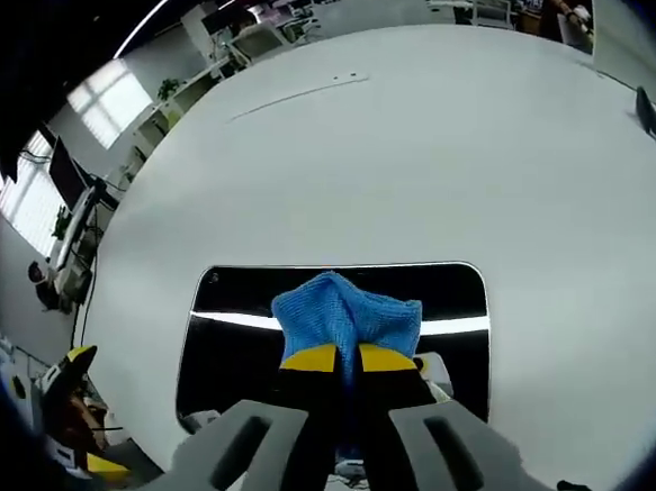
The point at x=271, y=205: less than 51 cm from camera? Yes
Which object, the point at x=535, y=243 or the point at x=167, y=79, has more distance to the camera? The point at x=167, y=79
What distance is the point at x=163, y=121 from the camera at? 300.7 cm
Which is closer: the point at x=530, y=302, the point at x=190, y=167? The point at x=530, y=302
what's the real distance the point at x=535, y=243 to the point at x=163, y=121 474.3 cm
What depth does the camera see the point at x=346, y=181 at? 20.4 cm
